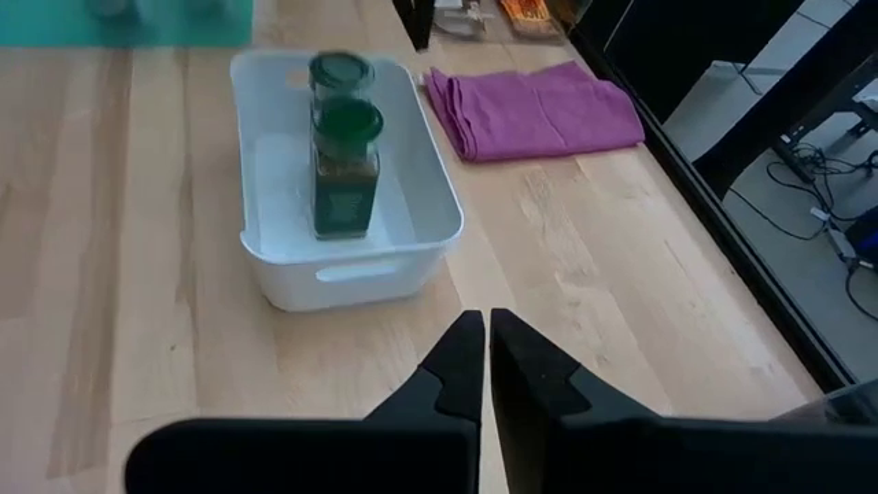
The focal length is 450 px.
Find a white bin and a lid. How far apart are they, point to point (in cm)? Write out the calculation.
White bin: at (318, 275), depth ≈ 28.6 cm
Lid: at (339, 69), depth ≈ 28.8 cm
Difference in the image plane ≈ 13.4 cm
Depth difference = 28.8 - 28.6 = 0.2 cm
Distance = sqrt(difference in the image plane^2 + depth difference^2) = sqrt(13.4^2 + 0.2^2) = 13.4 cm
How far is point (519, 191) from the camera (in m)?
0.441
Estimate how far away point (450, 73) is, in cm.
52.5
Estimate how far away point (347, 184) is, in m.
0.302
